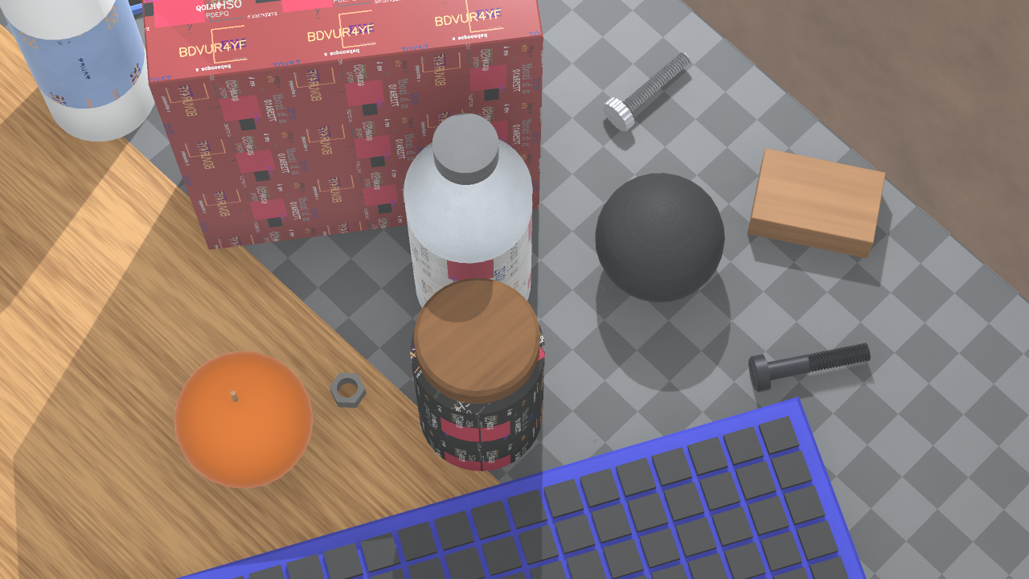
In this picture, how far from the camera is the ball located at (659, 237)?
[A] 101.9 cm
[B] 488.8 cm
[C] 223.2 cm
[A] 101.9 cm
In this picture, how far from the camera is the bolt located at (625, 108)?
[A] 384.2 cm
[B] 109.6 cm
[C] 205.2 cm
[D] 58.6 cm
[B] 109.6 cm
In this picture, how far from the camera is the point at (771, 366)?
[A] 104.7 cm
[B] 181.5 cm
[A] 104.7 cm
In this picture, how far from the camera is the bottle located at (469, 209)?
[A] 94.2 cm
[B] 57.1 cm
[A] 94.2 cm
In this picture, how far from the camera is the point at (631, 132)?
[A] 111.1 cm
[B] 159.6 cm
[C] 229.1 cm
[A] 111.1 cm
